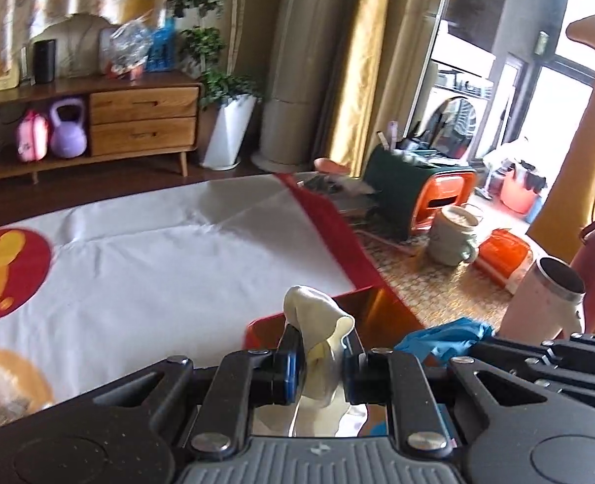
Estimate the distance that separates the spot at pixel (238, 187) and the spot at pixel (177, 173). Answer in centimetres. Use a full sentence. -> As the crow flies, the spot at pixel (238, 187) to the spot at pixel (177, 173) is 118.4 cm.
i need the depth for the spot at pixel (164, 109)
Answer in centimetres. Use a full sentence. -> Measured from the camera, the spot at pixel (164, 109) is 152.7 cm away.
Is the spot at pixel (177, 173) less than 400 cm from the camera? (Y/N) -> Y.
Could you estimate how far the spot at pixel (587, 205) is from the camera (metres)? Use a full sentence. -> The distance between the lens and the spot at pixel (587, 205) is 0.858 m.
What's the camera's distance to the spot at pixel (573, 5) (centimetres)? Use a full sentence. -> The distance from the camera to the spot at pixel (573, 5) is 186.7 cm.
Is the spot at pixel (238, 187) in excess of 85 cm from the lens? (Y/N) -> N.
